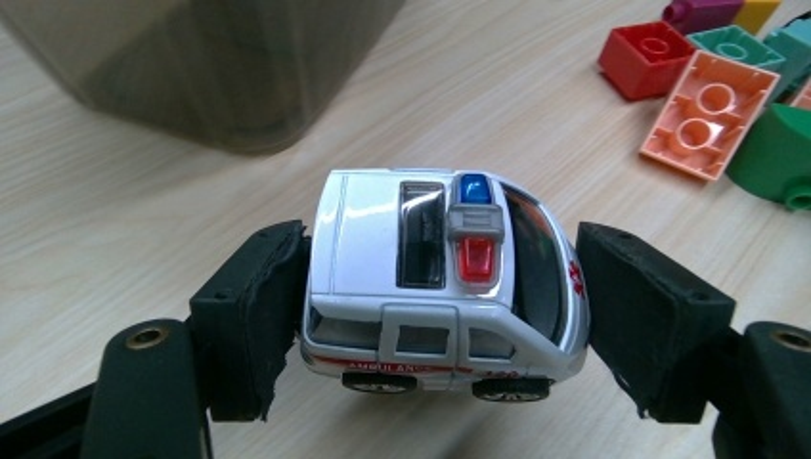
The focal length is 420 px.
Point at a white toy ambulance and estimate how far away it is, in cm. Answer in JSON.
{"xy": [440, 287], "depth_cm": 7.4}
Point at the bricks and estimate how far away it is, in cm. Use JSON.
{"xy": [712, 96], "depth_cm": 17.7}
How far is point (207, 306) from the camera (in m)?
0.06
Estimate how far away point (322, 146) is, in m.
0.19
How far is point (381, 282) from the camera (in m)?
0.07
